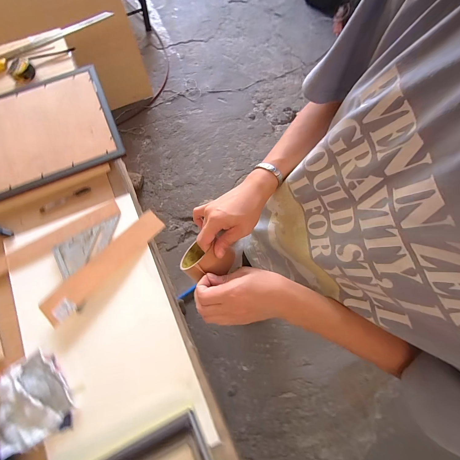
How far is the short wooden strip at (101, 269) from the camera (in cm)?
59.9
